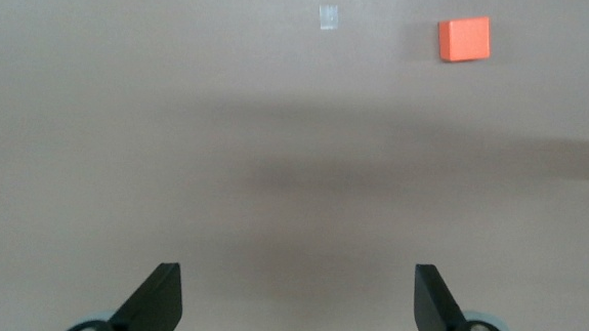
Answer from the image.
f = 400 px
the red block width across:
6.2 centimeters
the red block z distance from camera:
49.2 centimeters
